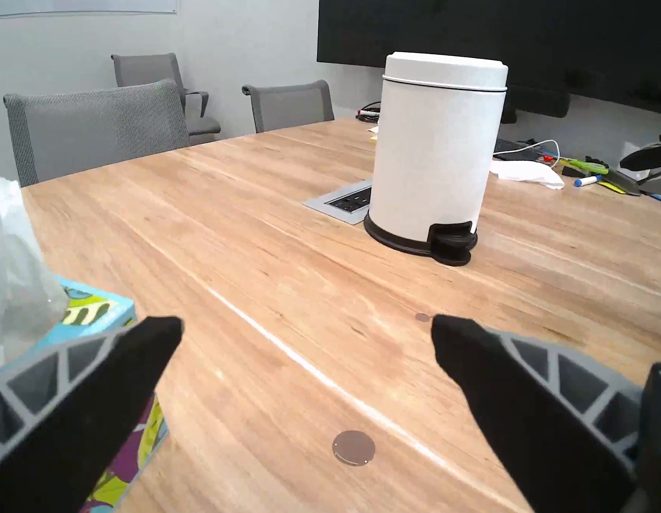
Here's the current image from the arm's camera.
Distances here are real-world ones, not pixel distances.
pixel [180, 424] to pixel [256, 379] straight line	7 cm
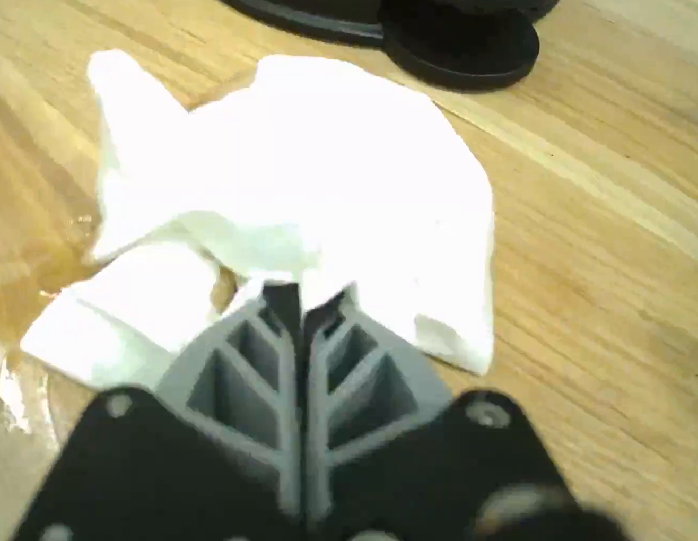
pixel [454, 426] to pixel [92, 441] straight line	5 cm
